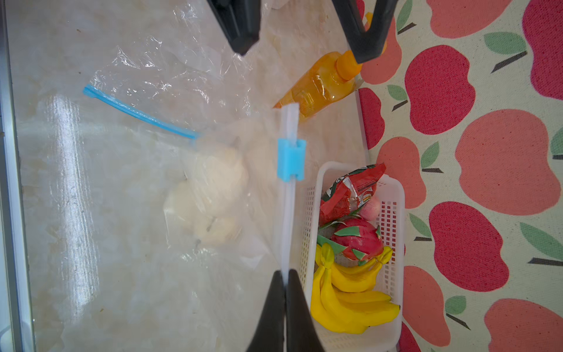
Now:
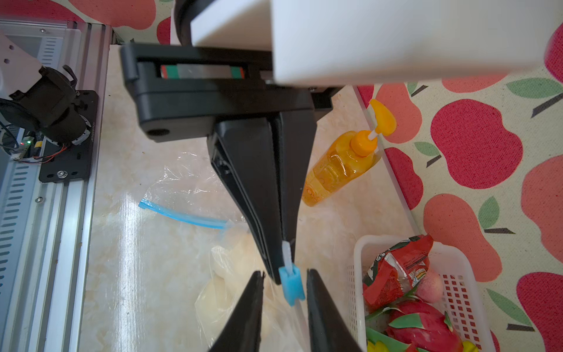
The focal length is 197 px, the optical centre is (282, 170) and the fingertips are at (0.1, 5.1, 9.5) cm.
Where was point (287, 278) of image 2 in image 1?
[289, 148]
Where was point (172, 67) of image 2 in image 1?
out of view
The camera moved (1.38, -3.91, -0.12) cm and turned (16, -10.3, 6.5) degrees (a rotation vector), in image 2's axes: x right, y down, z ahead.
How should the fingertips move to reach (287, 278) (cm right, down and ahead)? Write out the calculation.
In image 1: (289, 148)
Lens distortion: small, but non-square pixels can throw off triangulation
Estimated depth ≈ 9.8 cm
Right of the camera ≈ 0.2 cm
Down from the camera ≈ 5.0 cm
From the fingertips = (right, down, depth) − fingertips = (0.2, 5.0, 9.8) − (0.1, 5.1, 9.5) = (0.1, -0.1, 0.3) cm
Would the fingertips close on that exact spot? yes
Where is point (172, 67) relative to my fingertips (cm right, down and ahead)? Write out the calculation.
In image 1: out of view, so can't triangulate
Estimated depth ≈ 7.5 cm
Right of the camera ≈ -4.2 cm
Down from the camera ≈ -3.7 cm
From the fingertips = (right, down, depth) − fingertips = (-4.2, -3.7, 7.5) − (0.1, 5.1, 9.5) = (-4.3, -8.8, -2.0) cm
Would the fingertips close on that exact spot? no
